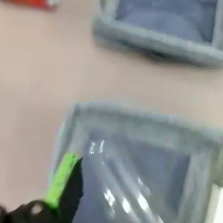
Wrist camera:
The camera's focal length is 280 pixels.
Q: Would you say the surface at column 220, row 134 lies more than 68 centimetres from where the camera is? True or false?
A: False
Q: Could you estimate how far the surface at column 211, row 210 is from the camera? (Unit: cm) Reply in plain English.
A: 34.3 centimetres or so.
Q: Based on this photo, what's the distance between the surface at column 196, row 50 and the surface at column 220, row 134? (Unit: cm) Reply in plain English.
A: Around 11.3 centimetres, point to point.
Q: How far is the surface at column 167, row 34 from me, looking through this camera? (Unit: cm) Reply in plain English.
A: Depth: 42.4 centimetres.
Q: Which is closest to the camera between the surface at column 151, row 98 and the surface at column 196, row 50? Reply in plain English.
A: The surface at column 196, row 50, it seems.
